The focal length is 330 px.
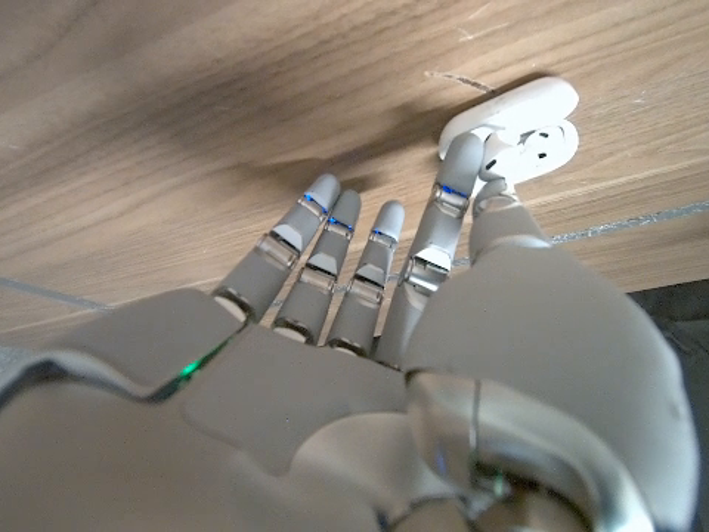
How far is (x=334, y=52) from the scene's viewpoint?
0.436 feet

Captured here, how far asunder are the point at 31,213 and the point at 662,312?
0.722 metres

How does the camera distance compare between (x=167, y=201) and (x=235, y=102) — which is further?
(x=167, y=201)

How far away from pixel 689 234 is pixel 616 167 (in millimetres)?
187

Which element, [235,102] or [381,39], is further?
[235,102]

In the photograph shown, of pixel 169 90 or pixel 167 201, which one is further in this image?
pixel 167 201

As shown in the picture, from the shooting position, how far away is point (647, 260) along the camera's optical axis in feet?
1.201

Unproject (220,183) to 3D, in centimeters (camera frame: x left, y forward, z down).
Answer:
(7.8, 19.7, -4.4)

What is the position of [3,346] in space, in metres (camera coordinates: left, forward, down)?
(0.464, 0.450, 0.100)

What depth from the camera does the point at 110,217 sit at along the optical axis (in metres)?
0.217

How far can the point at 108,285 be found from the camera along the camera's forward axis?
1.014ft

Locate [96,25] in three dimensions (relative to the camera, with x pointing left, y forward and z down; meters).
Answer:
(0.089, 0.120, -0.077)

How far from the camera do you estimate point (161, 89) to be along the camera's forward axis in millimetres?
142

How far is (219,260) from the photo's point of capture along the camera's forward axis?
11.14 inches

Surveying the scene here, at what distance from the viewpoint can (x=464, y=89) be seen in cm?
15.0

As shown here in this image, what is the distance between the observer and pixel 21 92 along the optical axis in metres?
0.140

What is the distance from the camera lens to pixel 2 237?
0.750ft

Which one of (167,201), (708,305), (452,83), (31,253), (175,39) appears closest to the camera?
(175,39)

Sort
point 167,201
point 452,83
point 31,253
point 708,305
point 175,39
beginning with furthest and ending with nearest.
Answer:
point 708,305 → point 31,253 → point 167,201 → point 452,83 → point 175,39

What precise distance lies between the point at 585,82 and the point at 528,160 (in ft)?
0.136

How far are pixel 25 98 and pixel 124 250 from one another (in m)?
0.131

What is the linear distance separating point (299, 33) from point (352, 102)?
36 mm

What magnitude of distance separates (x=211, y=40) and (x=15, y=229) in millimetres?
200
